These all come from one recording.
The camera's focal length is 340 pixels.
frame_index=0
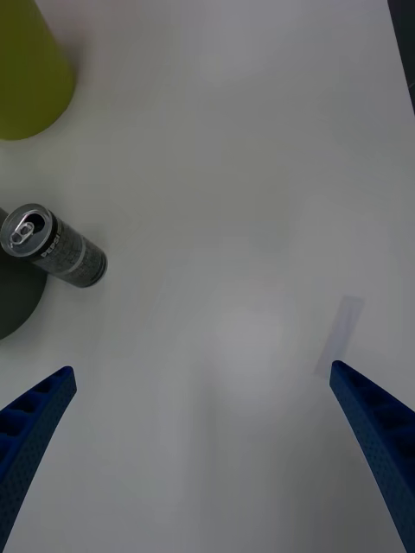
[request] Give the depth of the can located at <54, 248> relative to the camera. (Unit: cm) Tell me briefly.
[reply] About 30.8 cm.
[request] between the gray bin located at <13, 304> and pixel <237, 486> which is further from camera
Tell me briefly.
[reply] The gray bin located at <13, 304> is deeper.
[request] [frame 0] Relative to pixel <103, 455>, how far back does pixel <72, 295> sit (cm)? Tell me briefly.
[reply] Something like 5.9 cm.
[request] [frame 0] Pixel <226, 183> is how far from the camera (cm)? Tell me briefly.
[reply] Close to 39.0 cm.
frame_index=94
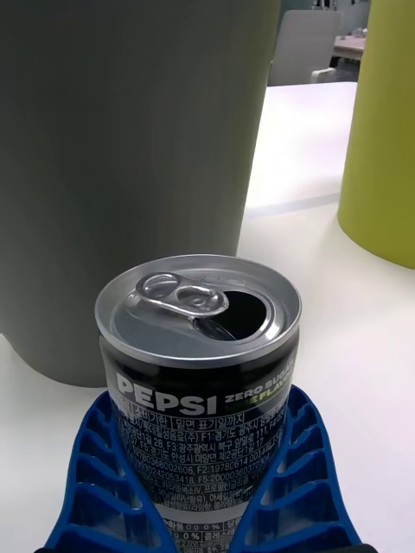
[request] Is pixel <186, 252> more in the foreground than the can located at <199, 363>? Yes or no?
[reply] no
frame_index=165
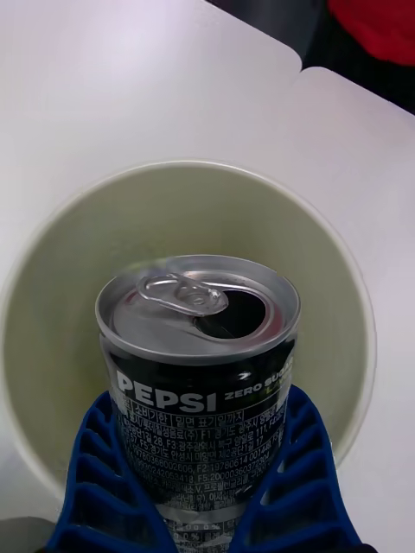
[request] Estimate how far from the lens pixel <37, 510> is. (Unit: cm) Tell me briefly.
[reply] Its depth is about 33.4 cm.
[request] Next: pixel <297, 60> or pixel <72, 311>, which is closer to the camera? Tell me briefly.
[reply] I'd say pixel <72, 311>.
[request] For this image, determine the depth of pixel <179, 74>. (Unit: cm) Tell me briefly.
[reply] The depth is 52.0 cm.
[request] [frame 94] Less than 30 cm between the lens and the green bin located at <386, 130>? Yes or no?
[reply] yes
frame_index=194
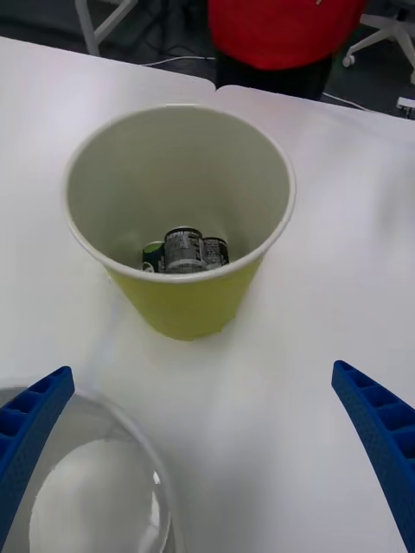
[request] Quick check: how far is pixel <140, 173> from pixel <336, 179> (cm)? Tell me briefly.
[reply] About 37.5 cm, straight-line.
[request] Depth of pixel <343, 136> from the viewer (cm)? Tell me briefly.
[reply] Close to 65.4 cm.
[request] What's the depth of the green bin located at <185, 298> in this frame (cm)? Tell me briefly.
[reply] Roughly 29.6 cm.
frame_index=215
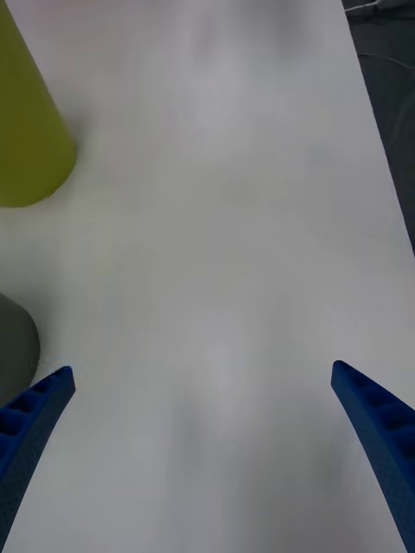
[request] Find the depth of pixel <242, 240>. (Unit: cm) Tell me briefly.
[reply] Approximately 41.1 cm.
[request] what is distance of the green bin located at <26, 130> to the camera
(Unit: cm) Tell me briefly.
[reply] Somewhere near 39.2 cm.
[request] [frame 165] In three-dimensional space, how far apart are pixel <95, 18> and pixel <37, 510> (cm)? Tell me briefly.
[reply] Roughly 67.4 cm in a straight line.
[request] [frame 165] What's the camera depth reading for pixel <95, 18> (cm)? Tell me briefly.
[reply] Around 53.4 cm.
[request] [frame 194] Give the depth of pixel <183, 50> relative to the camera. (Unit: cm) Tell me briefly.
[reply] 205.9 cm.
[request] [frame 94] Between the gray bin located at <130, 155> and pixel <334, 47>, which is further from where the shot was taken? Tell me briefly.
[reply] Pixel <334, 47>, I'd say.
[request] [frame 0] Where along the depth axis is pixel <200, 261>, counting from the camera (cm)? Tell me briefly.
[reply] Estimated at 37.0 cm.
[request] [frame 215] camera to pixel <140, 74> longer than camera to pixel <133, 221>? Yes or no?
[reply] yes
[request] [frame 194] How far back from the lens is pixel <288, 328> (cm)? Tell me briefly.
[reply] It's roughly 47.4 cm from the lens.
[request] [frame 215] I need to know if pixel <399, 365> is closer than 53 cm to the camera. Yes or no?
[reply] yes
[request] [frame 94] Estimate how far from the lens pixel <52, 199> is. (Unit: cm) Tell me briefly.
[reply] About 11.3 cm.
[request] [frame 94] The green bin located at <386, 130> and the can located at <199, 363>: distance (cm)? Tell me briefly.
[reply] It's about 24.7 cm.
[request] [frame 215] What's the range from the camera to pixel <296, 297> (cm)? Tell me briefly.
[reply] It's about 37.6 cm away.
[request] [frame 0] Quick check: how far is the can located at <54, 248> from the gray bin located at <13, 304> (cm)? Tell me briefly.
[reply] About 10.7 cm, straight-line.
